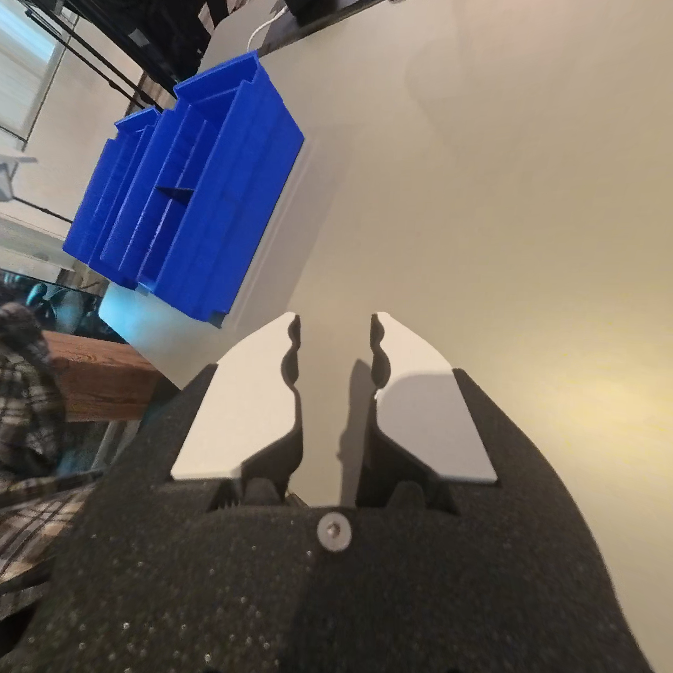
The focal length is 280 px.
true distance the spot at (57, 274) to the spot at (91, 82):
250.1 centimeters
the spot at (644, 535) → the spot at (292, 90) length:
60.2 centimeters
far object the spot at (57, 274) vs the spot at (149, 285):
the spot at (57, 274)
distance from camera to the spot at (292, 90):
43.2 centimeters
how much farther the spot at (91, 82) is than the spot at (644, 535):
347.5 centimeters
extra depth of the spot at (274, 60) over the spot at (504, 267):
27.1 centimeters
